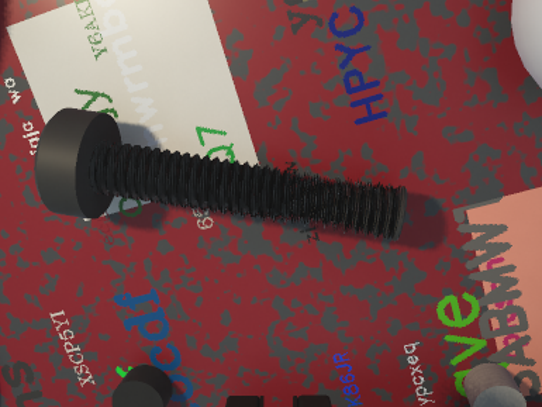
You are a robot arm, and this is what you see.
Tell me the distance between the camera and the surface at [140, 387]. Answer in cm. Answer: The surface at [140, 387] sits about 21.8 cm away.
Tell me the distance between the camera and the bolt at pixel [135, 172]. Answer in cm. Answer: The bolt at pixel [135, 172] sits about 18.0 cm away.
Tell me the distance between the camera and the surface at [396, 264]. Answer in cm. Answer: The surface at [396, 264] sits about 20.5 cm away.
